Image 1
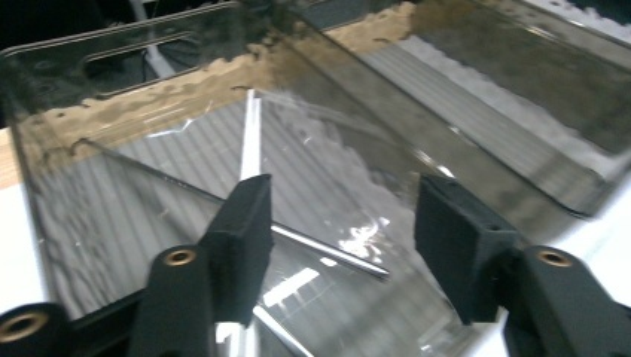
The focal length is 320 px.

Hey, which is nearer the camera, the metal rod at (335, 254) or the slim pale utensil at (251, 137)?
Pretty sure it's the metal rod.
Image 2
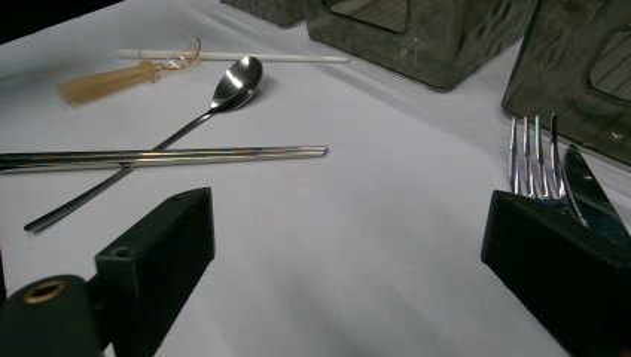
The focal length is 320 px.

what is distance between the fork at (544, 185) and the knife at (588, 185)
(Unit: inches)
That's roughly 0.7 inches.
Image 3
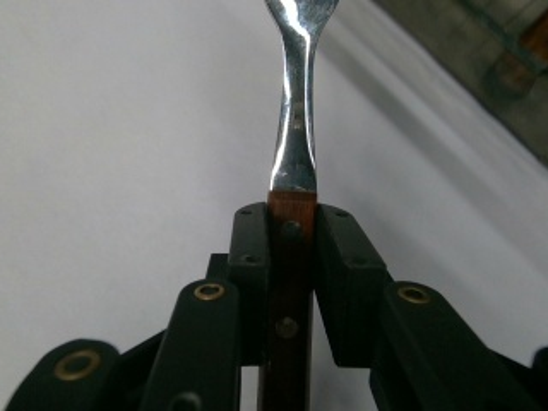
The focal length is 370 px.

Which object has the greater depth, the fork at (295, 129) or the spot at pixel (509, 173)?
The farther one is the spot at pixel (509, 173).
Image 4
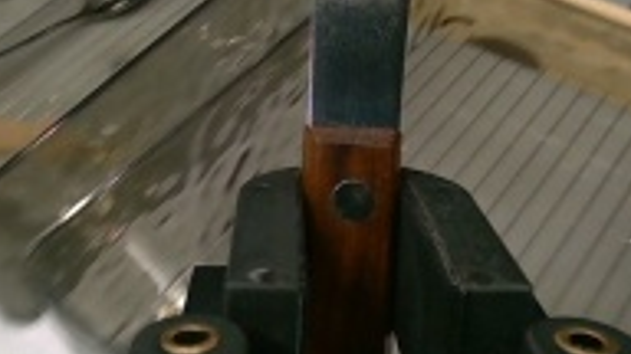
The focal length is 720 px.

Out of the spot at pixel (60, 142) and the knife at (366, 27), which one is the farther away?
The spot at pixel (60, 142), it's more distant.
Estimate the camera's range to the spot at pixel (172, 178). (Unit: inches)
About 9.5 inches.
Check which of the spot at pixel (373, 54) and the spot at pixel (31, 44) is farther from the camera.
The spot at pixel (31, 44) is further away.
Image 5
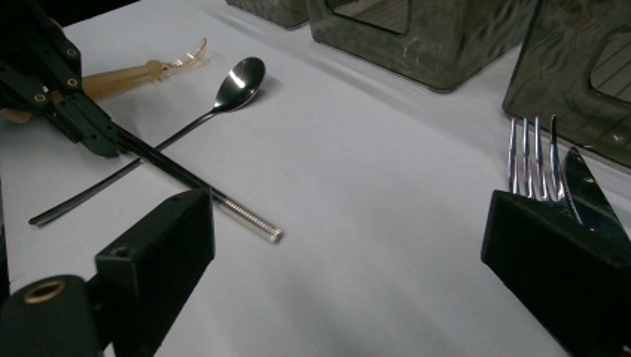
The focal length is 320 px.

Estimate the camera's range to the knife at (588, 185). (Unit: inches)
About 5.8 inches from the camera.
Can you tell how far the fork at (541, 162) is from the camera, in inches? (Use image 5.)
The camera is 6.4 inches from the fork at (541, 162).
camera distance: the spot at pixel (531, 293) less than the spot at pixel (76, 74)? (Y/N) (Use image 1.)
Y.
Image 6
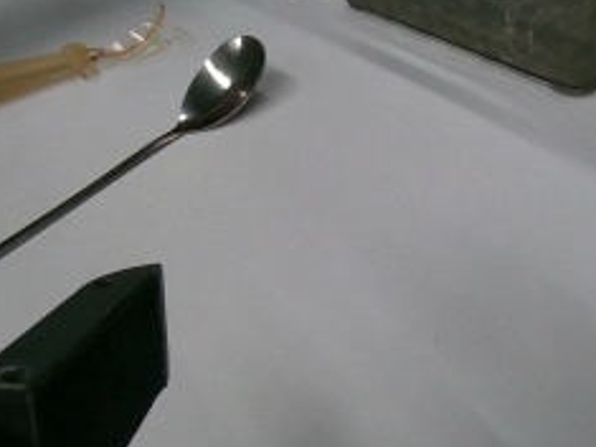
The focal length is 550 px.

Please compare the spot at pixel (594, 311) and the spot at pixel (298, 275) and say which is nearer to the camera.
The spot at pixel (594, 311).
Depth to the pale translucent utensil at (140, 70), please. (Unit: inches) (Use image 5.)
It's roughly 11.6 inches from the lens.
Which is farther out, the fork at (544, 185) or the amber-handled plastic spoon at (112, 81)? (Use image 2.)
It's the amber-handled plastic spoon.
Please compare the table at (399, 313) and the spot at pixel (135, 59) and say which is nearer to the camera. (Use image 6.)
Should be the table at (399, 313).
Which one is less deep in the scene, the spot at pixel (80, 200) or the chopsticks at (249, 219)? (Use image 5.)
It looks like the chopsticks at (249, 219) is nearer.
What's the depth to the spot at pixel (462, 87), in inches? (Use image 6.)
8.8 inches from the camera.
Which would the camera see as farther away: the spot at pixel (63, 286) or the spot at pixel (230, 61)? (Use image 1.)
The spot at pixel (230, 61) is the more distant one.
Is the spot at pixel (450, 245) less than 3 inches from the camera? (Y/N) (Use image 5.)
N.
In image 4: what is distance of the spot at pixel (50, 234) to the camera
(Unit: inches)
Approximately 7.9 inches.
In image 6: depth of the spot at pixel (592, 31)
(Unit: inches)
Close to 7.4 inches.
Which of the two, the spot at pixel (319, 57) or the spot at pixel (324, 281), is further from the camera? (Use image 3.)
Probably the spot at pixel (319, 57).
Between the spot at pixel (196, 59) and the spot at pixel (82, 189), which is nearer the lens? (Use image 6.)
The nearer one is the spot at pixel (82, 189).
